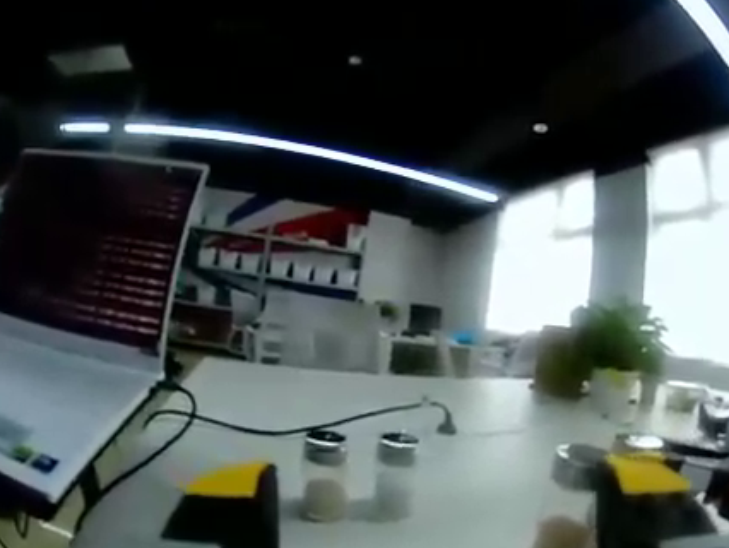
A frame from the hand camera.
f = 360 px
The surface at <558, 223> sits 3.35 m from the camera.
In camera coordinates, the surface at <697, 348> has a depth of 1.59 m.
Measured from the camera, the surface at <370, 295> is 5.23 m away.
